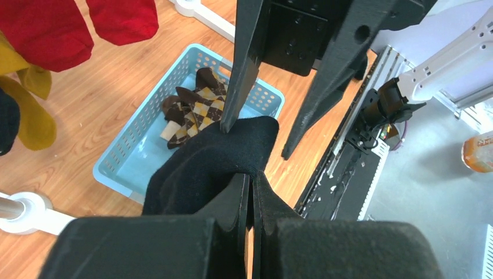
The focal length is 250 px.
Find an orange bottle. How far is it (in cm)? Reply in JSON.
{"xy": [478, 145], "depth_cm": 67.5}
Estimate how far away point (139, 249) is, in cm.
3.1
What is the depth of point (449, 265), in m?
0.57
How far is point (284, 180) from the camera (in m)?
0.52
